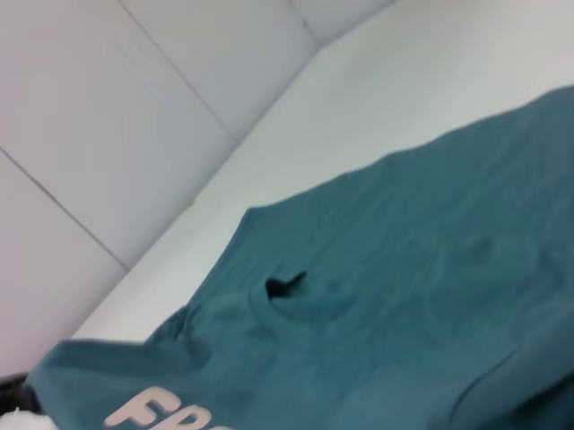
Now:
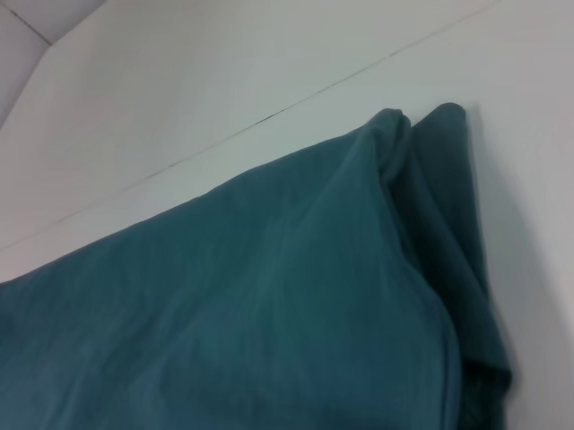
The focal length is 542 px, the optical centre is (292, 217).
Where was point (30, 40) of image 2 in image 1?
[306, 46]
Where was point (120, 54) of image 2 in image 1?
[386, 47]
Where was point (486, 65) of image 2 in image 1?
out of view
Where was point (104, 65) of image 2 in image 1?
[370, 56]
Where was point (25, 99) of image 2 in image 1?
[296, 87]
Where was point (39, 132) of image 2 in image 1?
[308, 103]
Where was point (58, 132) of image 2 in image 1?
[326, 100]
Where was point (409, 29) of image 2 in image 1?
out of view
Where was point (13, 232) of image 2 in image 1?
[286, 159]
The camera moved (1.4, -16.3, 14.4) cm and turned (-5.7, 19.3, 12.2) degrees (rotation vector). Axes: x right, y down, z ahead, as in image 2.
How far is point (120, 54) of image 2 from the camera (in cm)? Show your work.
Same point in image 1: (386, 47)
Lens distortion: small
Without the rotation = (386, 47) rotated by (5.7, -19.3, -12.2) degrees = (157, -14)
Shift in y = -14 - 54 = -68 px
Pixels from centre = -14 - 217 = -231 px
Depth = (focal length * move down - pixels from centre * move ahead) / shift = (542 * (-16.3) - (-231) * 14.4) / (-68) = (-8834.6 - (-3326.4)) / (-68) = -5508.2 / (-68) = 81.0 cm
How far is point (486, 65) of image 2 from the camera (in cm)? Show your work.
Same point in image 1: out of view, so can't triangulate
Depth: about 31.8 cm
